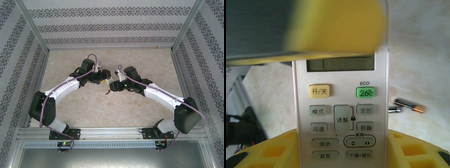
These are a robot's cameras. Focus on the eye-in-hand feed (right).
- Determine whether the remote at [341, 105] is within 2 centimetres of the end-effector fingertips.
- no
